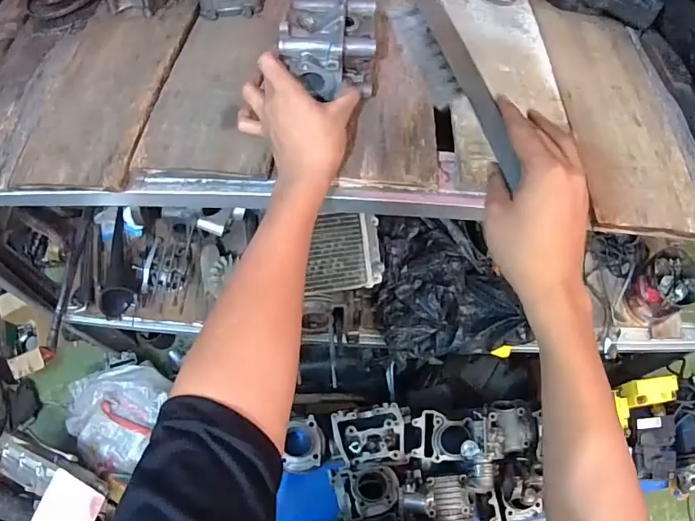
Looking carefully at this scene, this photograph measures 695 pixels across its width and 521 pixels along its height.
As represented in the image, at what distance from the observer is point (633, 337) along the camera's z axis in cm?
104.3

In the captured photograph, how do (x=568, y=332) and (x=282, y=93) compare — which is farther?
(x=282, y=93)

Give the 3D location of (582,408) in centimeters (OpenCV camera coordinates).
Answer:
(17.1, 10.8, 32.9)

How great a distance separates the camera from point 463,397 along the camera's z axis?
129.8 centimetres

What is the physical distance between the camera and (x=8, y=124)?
0.558m

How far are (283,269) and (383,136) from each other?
0.232 m

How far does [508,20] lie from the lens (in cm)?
65.3

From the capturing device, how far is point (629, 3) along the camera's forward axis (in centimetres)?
63.9

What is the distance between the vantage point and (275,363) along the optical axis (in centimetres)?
36.6

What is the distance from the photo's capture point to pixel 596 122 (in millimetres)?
579

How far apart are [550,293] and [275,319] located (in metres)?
0.202

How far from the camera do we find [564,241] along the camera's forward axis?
32.8 cm

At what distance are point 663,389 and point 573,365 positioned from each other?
792 millimetres

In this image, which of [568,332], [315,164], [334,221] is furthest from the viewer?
[334,221]

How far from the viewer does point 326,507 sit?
2.855 feet

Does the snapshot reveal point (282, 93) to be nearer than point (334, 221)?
Yes

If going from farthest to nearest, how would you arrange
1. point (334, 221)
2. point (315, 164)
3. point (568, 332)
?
point (334, 221) → point (315, 164) → point (568, 332)

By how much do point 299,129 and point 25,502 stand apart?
3.807ft

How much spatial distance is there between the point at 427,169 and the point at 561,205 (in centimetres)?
22.6

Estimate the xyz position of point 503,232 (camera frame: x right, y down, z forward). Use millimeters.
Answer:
(110, -21, 344)

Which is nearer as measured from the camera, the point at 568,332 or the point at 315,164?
the point at 568,332

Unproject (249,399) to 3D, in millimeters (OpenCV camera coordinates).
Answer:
(-68, 95, 334)

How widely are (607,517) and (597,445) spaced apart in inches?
2.40
